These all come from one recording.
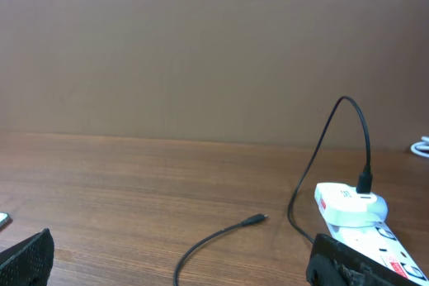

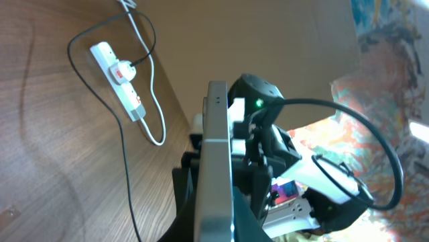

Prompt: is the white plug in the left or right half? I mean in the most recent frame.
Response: Left.

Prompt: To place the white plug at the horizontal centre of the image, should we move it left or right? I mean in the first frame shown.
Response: Left.

